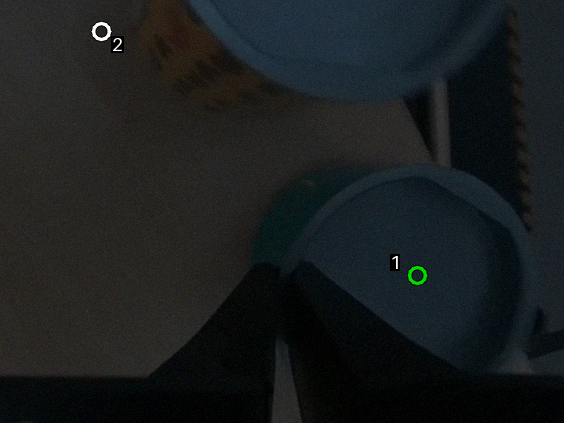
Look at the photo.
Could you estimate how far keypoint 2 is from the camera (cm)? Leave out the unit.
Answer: 15.2
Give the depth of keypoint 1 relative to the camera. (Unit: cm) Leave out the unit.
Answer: 11.9
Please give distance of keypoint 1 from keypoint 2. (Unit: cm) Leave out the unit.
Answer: 12.5
